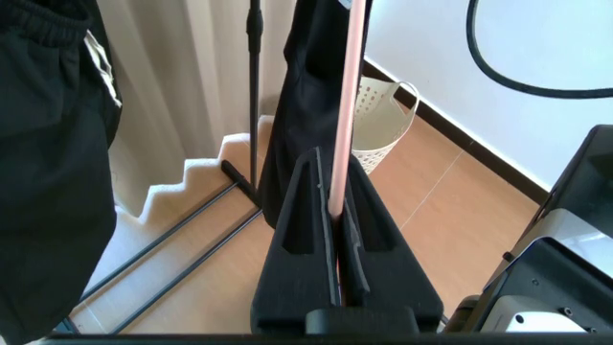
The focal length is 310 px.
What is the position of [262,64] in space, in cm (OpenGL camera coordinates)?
(-15.7, 41.4, -118.8)

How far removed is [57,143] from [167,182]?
87.2cm

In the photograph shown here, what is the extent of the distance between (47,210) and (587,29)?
1.500m

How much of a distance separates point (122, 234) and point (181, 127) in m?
0.454

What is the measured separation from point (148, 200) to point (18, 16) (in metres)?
1.020

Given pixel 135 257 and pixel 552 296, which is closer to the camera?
pixel 552 296

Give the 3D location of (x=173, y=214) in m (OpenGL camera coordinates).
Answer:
(-0.512, -0.157, -1.232)

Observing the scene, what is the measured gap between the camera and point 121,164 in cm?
98.4

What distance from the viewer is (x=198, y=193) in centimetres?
129.0

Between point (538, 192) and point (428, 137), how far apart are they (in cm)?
54.5

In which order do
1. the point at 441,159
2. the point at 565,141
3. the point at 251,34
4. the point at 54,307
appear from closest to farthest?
the point at 54,307, the point at 251,34, the point at 565,141, the point at 441,159

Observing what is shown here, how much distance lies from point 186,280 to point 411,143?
1187 millimetres

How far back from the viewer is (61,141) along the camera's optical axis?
16.06 inches

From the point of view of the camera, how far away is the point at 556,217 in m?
0.356

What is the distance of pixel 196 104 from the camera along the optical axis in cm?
105.4

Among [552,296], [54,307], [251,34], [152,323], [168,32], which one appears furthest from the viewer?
[152,323]

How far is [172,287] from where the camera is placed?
1090 mm

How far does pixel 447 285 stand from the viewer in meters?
1.220

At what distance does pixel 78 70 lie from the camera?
1.331ft

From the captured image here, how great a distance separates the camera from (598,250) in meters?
0.336

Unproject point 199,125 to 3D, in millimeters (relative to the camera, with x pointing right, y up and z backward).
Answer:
(-382, 179, -1146)

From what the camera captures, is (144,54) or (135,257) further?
(135,257)

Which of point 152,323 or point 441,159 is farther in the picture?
point 441,159
